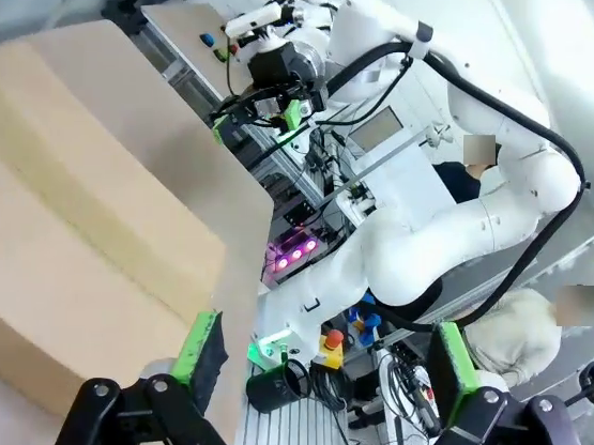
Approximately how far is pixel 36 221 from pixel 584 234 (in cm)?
367.5

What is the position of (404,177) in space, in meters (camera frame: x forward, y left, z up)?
(1.896, -0.537, 0.230)

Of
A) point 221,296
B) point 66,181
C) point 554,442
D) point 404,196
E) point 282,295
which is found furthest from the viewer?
point 404,196

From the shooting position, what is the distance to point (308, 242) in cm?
237.1

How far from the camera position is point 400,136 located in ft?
5.938

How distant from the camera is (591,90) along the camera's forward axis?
7.563ft

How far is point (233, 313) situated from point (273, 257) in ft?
6.348

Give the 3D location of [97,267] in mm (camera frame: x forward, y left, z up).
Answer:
(286, 161, -36)

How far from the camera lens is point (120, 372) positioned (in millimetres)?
247

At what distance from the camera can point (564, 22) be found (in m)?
2.135

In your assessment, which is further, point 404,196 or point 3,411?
point 404,196

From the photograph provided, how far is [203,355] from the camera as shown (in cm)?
11.6

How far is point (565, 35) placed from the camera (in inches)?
87.06

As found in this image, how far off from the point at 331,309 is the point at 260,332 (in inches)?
6.32

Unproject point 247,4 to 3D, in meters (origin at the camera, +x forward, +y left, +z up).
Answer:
(2.721, 0.396, 1.715)

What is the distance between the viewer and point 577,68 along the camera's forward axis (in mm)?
2313

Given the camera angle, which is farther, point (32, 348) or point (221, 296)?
point (221, 296)

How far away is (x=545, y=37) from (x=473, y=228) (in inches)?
111.78

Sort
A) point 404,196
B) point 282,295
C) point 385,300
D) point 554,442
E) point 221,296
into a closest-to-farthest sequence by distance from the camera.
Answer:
point 554,442, point 221,296, point 385,300, point 282,295, point 404,196

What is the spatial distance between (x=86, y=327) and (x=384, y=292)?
52.5cm

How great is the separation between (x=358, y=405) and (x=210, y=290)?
740mm

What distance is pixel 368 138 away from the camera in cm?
261.4

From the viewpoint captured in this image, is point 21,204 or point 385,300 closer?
point 21,204
